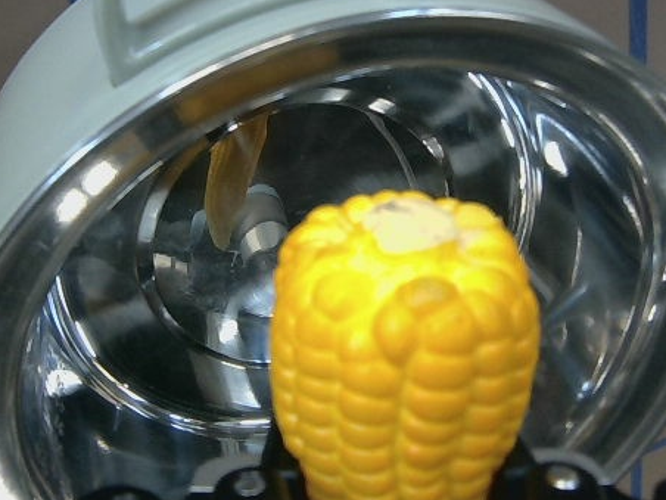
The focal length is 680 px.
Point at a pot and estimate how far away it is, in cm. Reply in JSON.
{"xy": [103, 351], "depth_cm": 26.6}
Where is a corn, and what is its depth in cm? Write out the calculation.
Position in the image: (407, 317)
Endpoints: (271, 359), (535, 359)
Span in pixels = 535 − 271 = 264 px
Physical span ≈ 4.3 cm
Depth = focal length × physical span / span in pixels = 680 × 4.3 / 264 = 11.1 cm
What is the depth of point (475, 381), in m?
0.105
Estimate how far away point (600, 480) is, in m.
0.113
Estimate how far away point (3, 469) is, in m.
0.184
